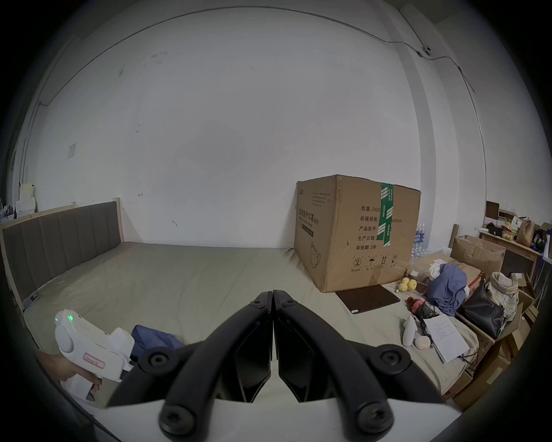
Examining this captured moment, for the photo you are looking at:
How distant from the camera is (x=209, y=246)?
46.21 inches

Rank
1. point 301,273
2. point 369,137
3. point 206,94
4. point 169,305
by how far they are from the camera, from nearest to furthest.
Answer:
point 169,305 → point 301,273 → point 206,94 → point 369,137

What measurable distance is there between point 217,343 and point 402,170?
1.85 meters

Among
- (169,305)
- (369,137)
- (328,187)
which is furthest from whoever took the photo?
(369,137)

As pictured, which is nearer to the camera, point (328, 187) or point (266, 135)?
point (328, 187)

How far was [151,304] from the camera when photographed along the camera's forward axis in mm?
448

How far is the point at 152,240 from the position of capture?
1090mm

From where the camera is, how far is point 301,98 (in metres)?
1.03

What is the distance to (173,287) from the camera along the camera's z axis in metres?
0.59

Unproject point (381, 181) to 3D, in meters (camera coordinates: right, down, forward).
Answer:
(0.944, -0.356, 1.244)

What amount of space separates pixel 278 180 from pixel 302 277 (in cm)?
69.0

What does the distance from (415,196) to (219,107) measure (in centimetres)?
138.1

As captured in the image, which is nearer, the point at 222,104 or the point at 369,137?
the point at 222,104

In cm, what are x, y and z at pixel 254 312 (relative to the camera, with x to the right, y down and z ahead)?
(-1.2, 4.8, 7.8)

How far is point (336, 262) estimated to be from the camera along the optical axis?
2.075 feet

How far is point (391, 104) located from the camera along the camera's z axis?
43.52 inches

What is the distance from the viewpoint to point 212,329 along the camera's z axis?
0.41 meters

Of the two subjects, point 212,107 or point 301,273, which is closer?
point 301,273

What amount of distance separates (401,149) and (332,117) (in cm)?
82.5

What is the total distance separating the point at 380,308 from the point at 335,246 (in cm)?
32.6

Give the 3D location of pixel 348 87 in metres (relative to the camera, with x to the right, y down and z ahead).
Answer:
(0.649, -1.192, 1.039)

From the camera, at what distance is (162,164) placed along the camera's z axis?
999 mm

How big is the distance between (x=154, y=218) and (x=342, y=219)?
1.31 meters
